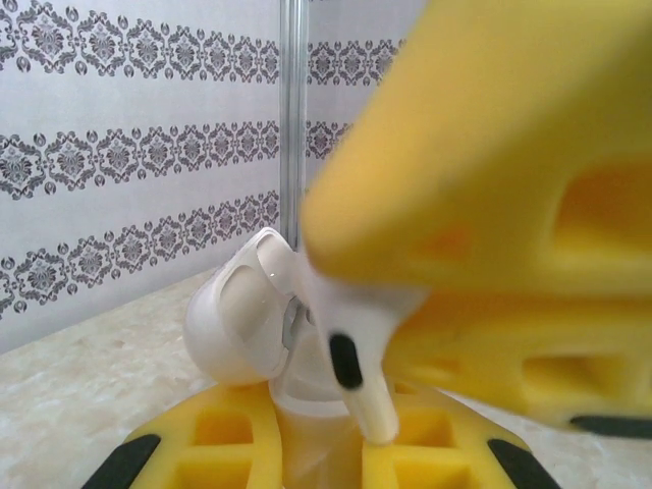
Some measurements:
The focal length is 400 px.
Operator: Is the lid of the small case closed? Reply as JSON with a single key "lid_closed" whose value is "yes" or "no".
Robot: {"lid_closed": "no"}
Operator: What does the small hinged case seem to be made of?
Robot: It seems to be made of smooth, glossy plastic.
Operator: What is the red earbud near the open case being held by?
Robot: The earbud is white; yellow gripper fingers hold it.
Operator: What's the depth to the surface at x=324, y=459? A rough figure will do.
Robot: 7 cm
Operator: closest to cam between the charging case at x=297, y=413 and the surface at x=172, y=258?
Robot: The charging case at x=297, y=413
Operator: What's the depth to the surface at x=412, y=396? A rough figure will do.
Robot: 8 cm
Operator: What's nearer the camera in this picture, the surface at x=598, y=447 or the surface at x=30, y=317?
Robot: The surface at x=598, y=447
